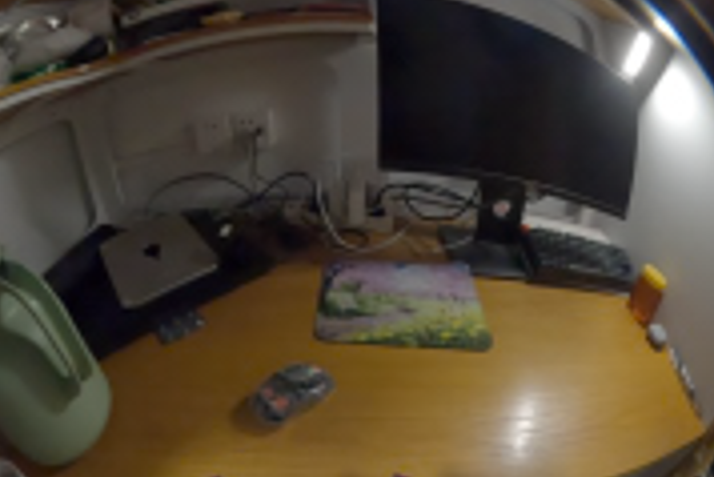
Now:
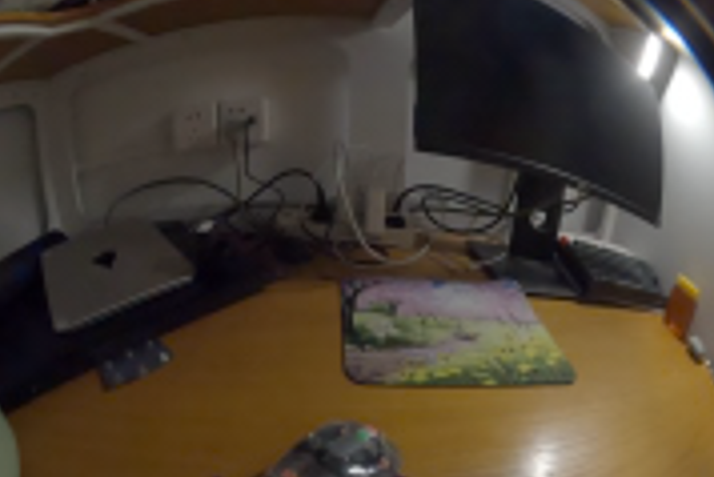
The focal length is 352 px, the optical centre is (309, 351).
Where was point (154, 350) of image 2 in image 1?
[193, 318]
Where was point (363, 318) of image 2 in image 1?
[333, 295]
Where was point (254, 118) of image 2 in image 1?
[261, 128]
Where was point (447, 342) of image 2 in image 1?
[390, 314]
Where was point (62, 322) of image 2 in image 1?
[127, 301]
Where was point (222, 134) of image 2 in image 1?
[236, 141]
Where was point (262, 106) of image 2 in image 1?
[267, 117]
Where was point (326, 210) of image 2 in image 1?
[317, 207]
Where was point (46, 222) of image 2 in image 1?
[93, 214]
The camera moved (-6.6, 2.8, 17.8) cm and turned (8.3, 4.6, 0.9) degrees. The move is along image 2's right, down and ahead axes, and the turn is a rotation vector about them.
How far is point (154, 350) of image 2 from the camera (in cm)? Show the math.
Same point in image 1: (193, 318)
Lens distortion: too large to triangulate
Depth by eye ~ 33.5 cm
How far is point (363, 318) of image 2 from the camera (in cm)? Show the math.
Same point in image 1: (333, 295)
Lens distortion: small
Without the rotation = (333, 295) rotated by (-8.3, -4.6, -0.9) degrees = (304, 346)
Shift in x = 304 - 363 = -59 px
Pixels from centre = 304 - 309 = -5 px
Depth = (focal length * move right - pixels from centre * move ahead) / shift = (352 * (-6.6) - (-5) * 17.8) / (-59) = (-2323.2 - (-89)) / (-59) = -2234.2 / (-59) = 37.9 cm
